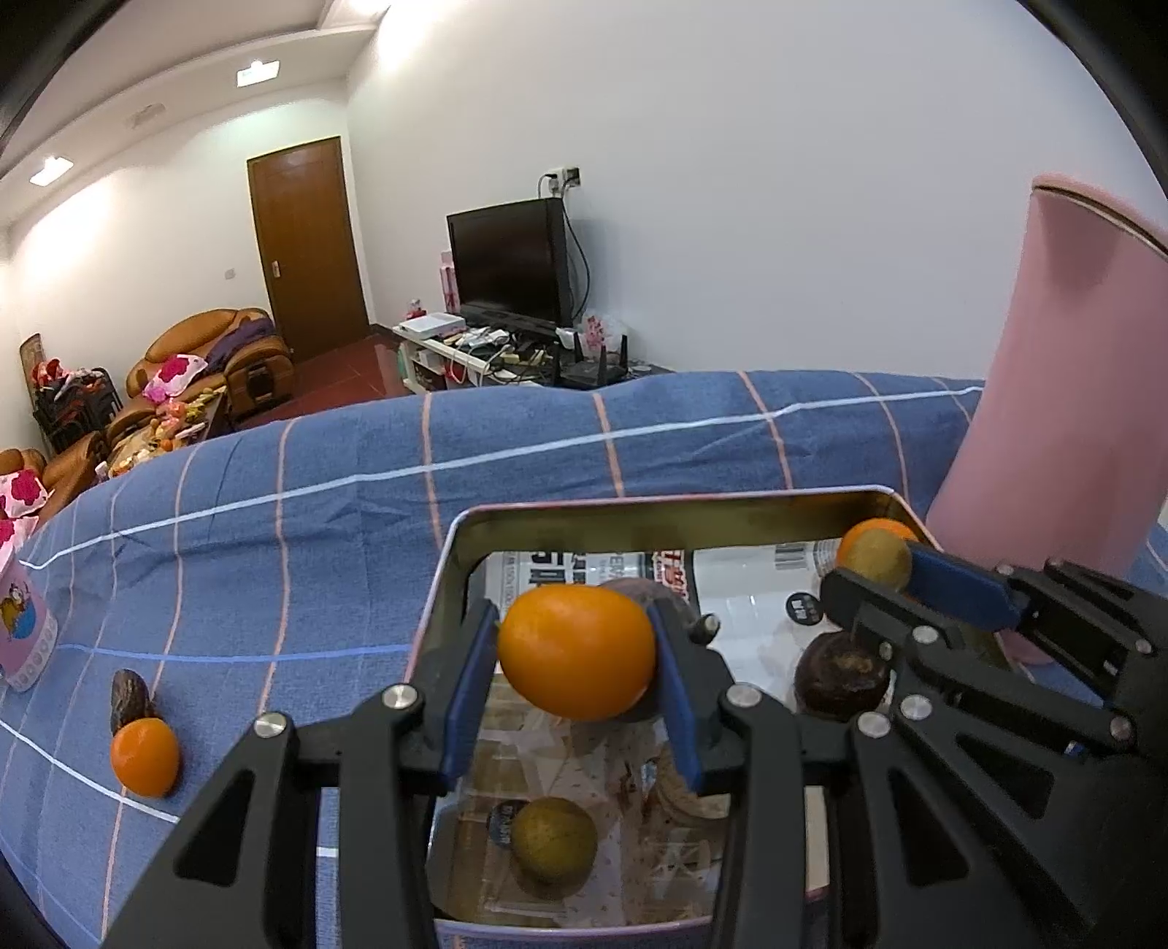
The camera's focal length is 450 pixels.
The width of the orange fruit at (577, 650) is 4 cm.
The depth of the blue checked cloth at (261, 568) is 20 cm.
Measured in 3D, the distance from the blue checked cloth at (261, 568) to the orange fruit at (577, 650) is 20 cm.
